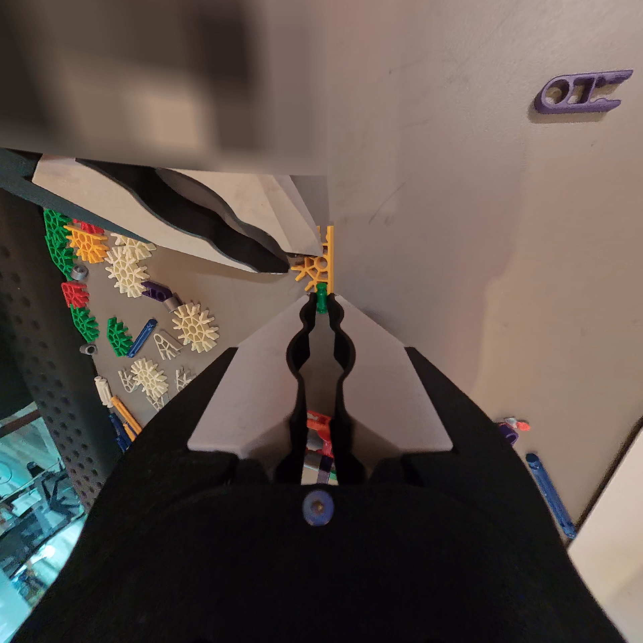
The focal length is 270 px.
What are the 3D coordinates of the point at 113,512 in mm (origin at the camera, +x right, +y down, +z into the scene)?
(-40, 37, 52)

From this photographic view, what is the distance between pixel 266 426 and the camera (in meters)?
0.068

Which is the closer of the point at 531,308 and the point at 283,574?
the point at 283,574

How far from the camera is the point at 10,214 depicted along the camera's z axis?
8.09 inches

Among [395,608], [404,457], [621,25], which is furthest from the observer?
[621,25]

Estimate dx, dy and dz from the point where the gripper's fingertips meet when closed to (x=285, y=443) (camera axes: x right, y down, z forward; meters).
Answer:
(-0.010, 0.047, -0.082)

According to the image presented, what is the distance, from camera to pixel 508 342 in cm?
13.2

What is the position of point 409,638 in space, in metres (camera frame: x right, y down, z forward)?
(0.012, 0.043, 0.036)

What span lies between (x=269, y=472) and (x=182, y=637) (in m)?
0.039

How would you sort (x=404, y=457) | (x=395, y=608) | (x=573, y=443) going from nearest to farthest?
(x=395, y=608), (x=404, y=457), (x=573, y=443)

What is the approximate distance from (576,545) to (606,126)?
8.32 inches

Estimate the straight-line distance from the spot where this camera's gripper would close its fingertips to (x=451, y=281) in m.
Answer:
0.066

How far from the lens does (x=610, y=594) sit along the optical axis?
0.517 feet

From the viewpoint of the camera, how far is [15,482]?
107.49 inches

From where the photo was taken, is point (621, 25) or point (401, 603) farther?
point (621, 25)

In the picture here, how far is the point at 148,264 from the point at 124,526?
0.190m

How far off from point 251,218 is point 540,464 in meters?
0.189

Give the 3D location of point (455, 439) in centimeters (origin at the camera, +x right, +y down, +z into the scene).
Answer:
(3.2, 2.9, 6.5)

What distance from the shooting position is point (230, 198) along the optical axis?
0.095m

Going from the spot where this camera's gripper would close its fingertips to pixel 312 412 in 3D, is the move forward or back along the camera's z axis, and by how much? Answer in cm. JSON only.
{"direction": "forward", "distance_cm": 3.3}

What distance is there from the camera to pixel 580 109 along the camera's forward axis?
0.094 meters

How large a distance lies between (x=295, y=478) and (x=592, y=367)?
6.79 inches

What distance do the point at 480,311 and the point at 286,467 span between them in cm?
14.7

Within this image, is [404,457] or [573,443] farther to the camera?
[573,443]

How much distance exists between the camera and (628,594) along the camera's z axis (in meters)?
0.153

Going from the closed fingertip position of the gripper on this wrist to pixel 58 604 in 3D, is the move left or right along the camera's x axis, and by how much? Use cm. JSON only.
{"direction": "left", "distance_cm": 4.1}

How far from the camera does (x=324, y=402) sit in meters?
0.187
